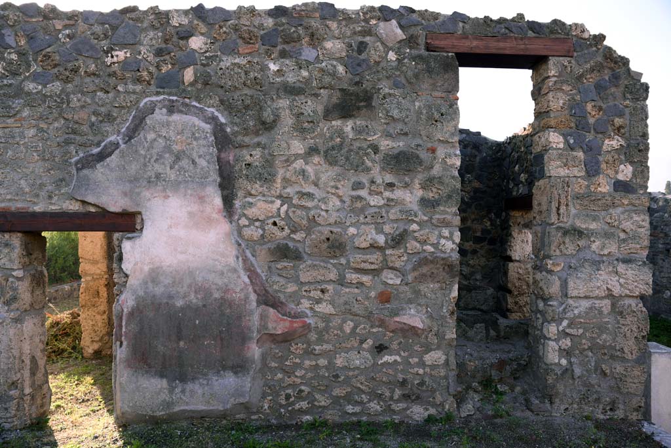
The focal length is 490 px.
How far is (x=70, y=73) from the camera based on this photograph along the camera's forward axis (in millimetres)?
3627

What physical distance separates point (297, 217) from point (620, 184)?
8.62ft

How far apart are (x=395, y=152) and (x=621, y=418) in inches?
111

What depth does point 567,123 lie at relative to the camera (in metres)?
3.90

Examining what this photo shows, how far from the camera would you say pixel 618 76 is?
3939 mm

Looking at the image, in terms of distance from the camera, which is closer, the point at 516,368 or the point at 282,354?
the point at 282,354

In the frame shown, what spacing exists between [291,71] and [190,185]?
1.15 m

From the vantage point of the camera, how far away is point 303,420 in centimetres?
373

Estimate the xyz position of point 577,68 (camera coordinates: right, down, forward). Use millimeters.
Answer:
(1948, -1252, 3912)

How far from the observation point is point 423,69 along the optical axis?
12.3 ft

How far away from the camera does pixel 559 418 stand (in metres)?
3.89

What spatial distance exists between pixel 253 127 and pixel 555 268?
104 inches

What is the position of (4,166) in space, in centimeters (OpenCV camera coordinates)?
(-244, -42, 360)

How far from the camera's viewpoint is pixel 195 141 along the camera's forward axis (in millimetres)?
3625

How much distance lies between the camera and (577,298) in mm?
3904

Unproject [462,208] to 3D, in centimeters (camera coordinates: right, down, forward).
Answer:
(162, -20, 618)

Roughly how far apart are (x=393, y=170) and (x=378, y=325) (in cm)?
119

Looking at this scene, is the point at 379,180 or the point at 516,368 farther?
the point at 516,368

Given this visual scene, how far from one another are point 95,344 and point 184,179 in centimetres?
344

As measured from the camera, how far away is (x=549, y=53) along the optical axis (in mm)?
3863
